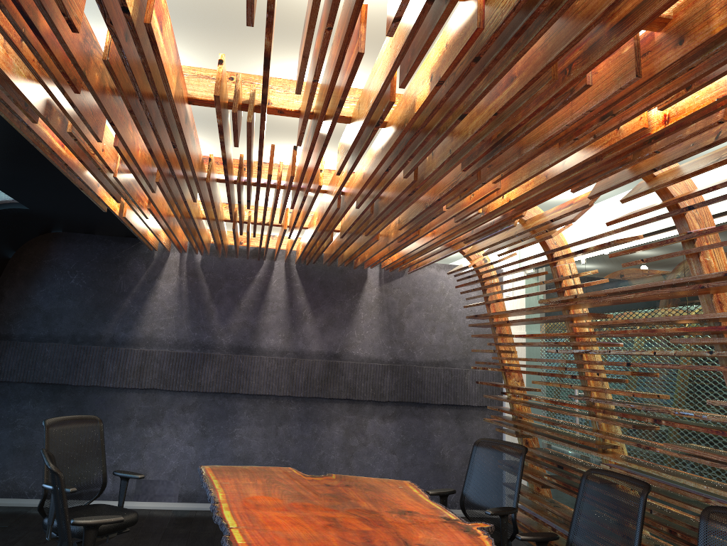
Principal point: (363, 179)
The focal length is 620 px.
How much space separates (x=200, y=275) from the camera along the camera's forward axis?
7.84 meters

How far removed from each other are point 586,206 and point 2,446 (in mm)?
6843

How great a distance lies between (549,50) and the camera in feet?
7.54

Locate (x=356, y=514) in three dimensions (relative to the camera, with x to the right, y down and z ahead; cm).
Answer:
(-4, 223, 415)

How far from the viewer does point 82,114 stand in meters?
3.11

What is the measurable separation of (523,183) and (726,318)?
1281 millimetres

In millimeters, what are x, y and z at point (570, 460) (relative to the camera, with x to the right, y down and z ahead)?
(1727, 2340, 5194)

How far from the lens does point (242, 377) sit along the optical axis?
7.60 m

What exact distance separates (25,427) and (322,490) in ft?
13.8

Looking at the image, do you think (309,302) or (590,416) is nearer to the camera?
(590,416)

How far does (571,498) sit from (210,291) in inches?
188

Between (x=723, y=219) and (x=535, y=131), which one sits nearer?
(x=535, y=131)

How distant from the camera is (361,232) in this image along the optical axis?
5.67m

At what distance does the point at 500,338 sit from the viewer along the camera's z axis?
6.63 m

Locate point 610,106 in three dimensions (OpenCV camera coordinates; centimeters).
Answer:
(105, -31, 265)

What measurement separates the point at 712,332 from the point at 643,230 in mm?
2609

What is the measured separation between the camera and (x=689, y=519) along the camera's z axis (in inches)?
154

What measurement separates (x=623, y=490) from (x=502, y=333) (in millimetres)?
2393

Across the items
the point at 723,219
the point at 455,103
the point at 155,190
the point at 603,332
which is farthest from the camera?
the point at 723,219

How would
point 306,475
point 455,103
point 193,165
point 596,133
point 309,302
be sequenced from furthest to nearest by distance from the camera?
1. point 309,302
2. point 306,475
3. point 193,165
4. point 596,133
5. point 455,103

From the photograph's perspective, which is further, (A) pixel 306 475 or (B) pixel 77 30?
(A) pixel 306 475

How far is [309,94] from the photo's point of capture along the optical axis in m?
2.70

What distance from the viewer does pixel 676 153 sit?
318 centimetres
